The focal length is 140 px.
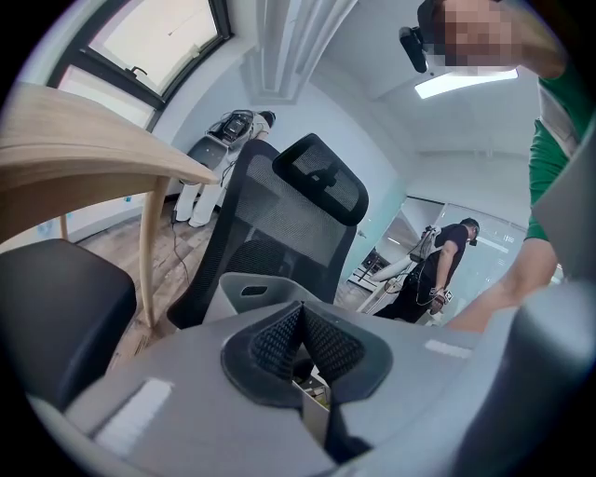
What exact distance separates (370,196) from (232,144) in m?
2.25

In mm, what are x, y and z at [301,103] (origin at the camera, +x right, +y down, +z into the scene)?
(45, -1928, 1627)

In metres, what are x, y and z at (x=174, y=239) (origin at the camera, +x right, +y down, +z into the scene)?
(-1.020, 0.040, 0.946)

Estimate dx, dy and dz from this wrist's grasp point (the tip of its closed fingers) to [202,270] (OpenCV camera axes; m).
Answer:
(-0.207, 0.021, 0.147)

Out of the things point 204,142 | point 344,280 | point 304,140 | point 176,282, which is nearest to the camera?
point 304,140

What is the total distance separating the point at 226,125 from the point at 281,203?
1163mm

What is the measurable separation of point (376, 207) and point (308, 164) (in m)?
2.49

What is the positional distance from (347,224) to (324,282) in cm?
22.6

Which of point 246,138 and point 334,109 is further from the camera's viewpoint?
point 334,109

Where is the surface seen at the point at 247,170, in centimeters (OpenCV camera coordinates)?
(-13.3, -17.0, 33.7)

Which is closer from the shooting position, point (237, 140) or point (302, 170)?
point (302, 170)

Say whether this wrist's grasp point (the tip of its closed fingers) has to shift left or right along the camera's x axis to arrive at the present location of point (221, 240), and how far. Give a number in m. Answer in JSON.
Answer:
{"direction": "left", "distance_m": 0.178}

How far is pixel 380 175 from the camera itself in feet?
7.33

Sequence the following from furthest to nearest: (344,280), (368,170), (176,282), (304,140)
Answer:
1. (344,280)
2. (368,170)
3. (176,282)
4. (304,140)

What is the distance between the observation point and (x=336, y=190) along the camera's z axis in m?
0.45

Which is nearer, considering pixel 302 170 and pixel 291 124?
pixel 302 170

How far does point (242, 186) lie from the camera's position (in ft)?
1.08

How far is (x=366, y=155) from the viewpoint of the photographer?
207.1 centimetres

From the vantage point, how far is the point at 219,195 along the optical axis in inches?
51.63

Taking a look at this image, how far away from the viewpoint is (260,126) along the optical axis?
1.14 m

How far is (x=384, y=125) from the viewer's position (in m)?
1.97

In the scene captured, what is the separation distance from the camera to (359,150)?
2023 millimetres

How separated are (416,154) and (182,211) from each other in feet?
13.70

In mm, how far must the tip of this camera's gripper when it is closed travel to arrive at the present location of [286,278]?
292

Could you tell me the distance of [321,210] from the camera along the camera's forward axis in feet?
1.56

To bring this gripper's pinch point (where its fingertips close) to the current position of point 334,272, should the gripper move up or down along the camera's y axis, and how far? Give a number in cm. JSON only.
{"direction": "down", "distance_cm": 8.6}

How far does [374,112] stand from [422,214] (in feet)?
6.81
